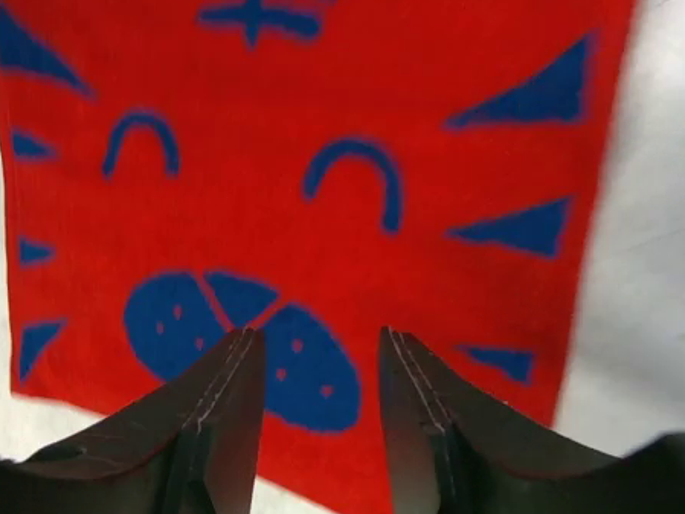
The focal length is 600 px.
<question>I need to know which is nearer the camera, the spot at pixel x=263, y=455 or the spot at pixel x=530, y=403.</question>
<answer>the spot at pixel x=530, y=403</answer>
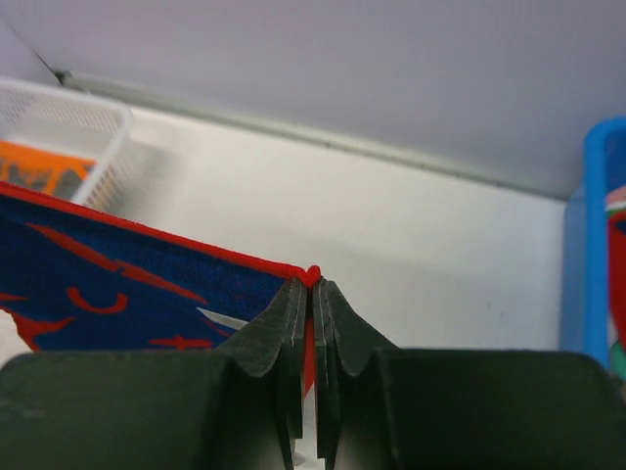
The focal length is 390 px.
<question>I need to know which is nearer the camera, the spot at pixel x=343, y=243 or the spot at pixel x=522, y=328.</question>
<answer>the spot at pixel x=522, y=328</answer>
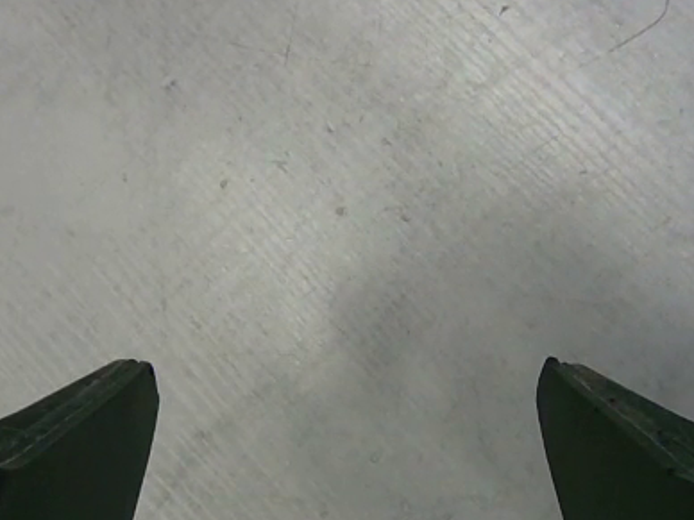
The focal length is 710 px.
<question>I need to know which is nearer the camera, the spot at pixel x=224, y=222 or the spot at pixel x=560, y=83.</question>
<answer>the spot at pixel x=560, y=83</answer>
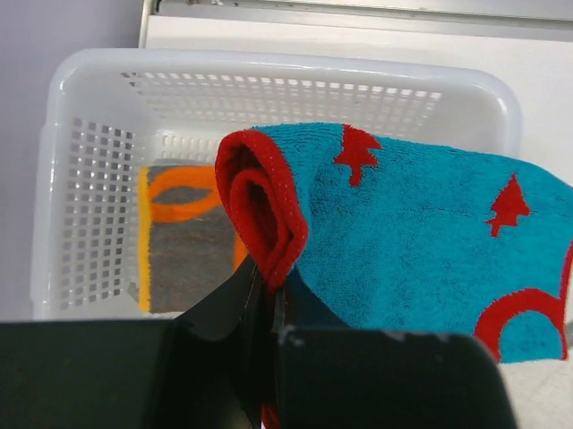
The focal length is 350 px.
<question>I need to know which is nearer the camera, the spot at pixel x=74, y=17 or the spot at pixel x=329, y=339.</question>
<answer>the spot at pixel x=329, y=339</answer>
